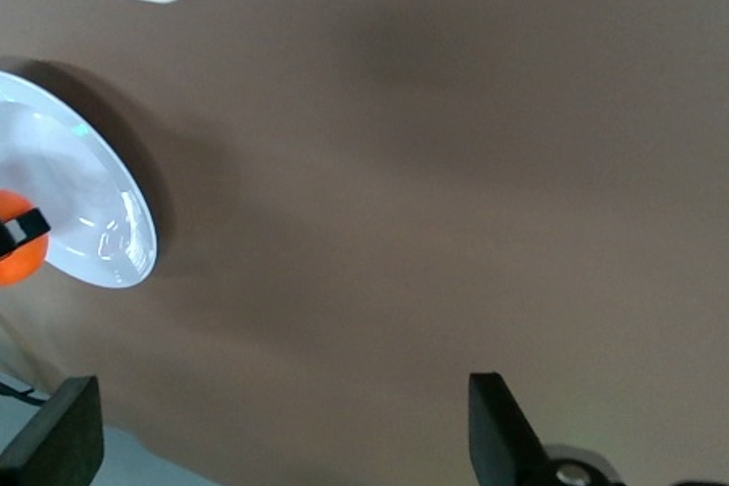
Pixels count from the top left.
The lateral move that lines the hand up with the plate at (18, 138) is 0.25 meters left.
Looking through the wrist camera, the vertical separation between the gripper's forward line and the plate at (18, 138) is 0.03 meters up.
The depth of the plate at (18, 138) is 0.53 meters.
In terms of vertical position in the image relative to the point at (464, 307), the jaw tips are further down.
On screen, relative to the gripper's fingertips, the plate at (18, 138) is higher.
